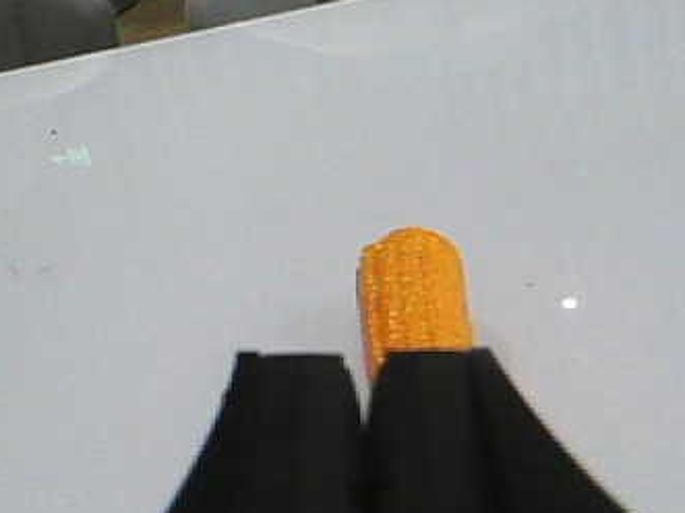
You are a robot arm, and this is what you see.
Need depth of the spot at pixel x=683, y=174 from the camera. A rough figure will do. The camera is 501 mm from the spot at pixel x=683, y=174.
Under 900 mm from the camera, the corn @ x=414, y=294? yep
Tell me how far into the scene the spot at pixel x=652, y=234 sits, measured from the camera. A rough figure will do. Close to 465 mm.
